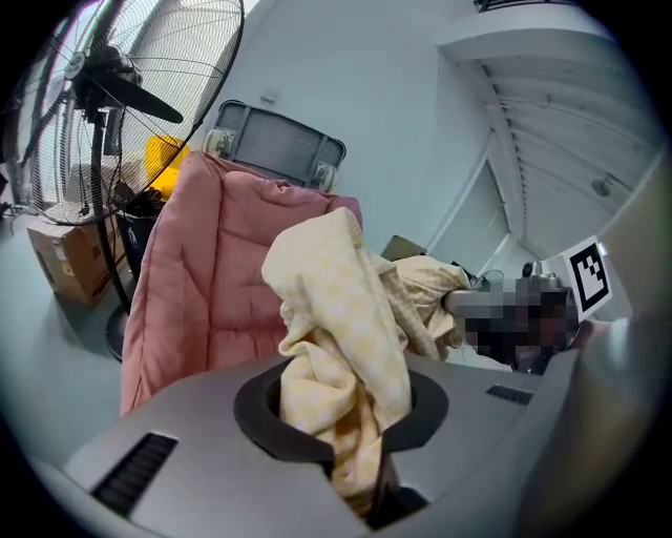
(1) Is the pink cushion seen at (200, 274) set back farther from the camera than the spot at pixel (301, 312)? Format: JSON
Solution: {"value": true}
(2) Of the spot at pixel (432, 223) and the spot at pixel (463, 285), which is a longer way from the camera? Format: JSON
Solution: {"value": "spot at pixel (432, 223)"}
(3) Which sits further from the lens, the spot at pixel (268, 142) or the spot at pixel (269, 290)? Format: JSON
Solution: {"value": "spot at pixel (268, 142)"}
(4) Of the spot at pixel (270, 144) and the spot at pixel (285, 371), which one is farther from the camera? Format: JSON
Solution: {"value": "spot at pixel (270, 144)"}
(5) how far away is the pink cushion seen at (200, 274) from the spot at pixel (268, 142)
[mm] Format: JSON
Solution: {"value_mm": 698}
